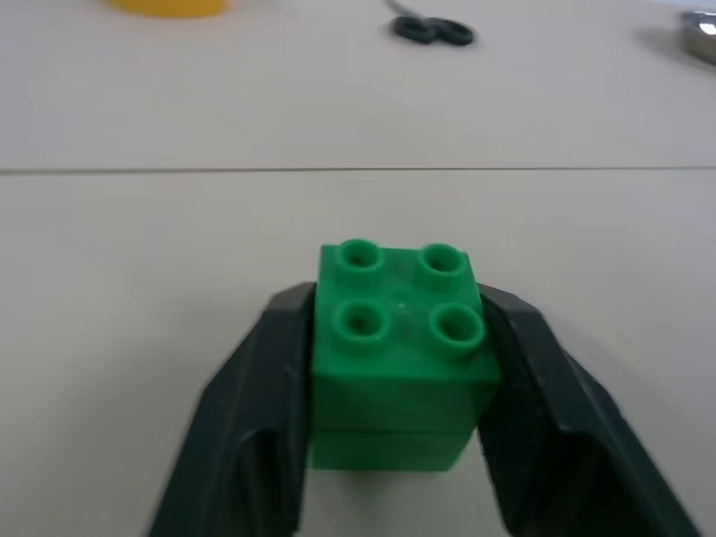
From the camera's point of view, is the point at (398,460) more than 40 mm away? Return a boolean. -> True
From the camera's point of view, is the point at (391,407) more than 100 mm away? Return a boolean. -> False
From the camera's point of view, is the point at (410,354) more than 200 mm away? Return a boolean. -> False
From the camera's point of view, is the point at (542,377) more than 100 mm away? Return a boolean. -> False
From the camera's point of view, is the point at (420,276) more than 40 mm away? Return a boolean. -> True
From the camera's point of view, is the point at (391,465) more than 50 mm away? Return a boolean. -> True
